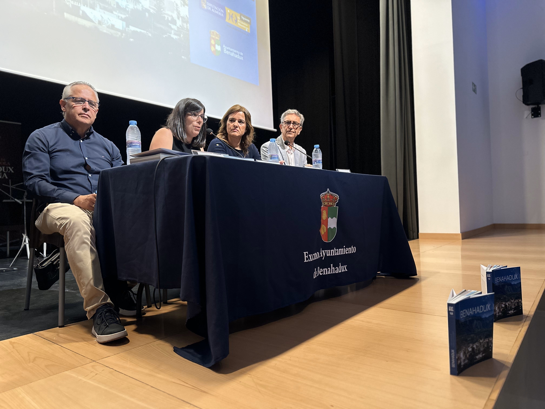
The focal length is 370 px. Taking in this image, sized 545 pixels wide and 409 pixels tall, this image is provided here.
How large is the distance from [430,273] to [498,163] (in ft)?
12.7

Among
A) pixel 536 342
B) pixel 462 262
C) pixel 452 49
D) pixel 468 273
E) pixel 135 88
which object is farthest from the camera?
pixel 452 49

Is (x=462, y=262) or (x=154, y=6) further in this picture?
(x=154, y=6)

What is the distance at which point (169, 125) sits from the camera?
205 cm

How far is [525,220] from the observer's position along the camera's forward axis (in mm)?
5090

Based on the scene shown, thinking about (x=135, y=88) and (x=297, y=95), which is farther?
(x=297, y=95)

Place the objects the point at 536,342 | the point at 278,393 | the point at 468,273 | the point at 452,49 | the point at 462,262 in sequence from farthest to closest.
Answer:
the point at 452,49 > the point at 462,262 > the point at 468,273 > the point at 536,342 > the point at 278,393

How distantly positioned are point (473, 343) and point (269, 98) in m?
4.15

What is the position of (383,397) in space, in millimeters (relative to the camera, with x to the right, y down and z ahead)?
(256, 445, 849)

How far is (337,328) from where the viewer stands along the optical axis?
1.34 metres

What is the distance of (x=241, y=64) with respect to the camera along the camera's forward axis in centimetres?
422

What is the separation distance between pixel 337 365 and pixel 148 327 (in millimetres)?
799

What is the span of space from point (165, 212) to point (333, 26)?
4.63m

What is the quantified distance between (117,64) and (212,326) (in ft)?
8.97

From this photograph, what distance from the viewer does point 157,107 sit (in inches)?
140

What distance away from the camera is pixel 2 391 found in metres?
0.95

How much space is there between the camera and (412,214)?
423cm

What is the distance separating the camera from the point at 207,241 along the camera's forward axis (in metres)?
1.06

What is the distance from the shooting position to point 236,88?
4.15m

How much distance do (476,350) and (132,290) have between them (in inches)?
69.6

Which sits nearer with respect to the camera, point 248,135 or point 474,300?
point 474,300

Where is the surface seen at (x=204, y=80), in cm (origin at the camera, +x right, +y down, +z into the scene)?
(-69, -126, 375)

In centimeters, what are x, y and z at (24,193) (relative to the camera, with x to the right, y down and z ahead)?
(-292, -13, 432)
